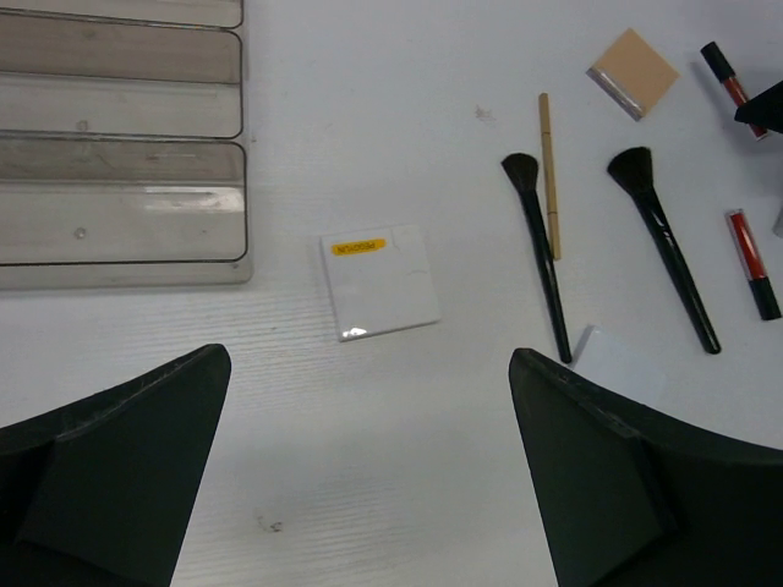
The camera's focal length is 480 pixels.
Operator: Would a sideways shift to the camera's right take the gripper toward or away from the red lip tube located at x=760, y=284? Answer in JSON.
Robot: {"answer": "toward"}
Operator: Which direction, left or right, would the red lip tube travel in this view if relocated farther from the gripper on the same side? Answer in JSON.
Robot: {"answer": "right"}
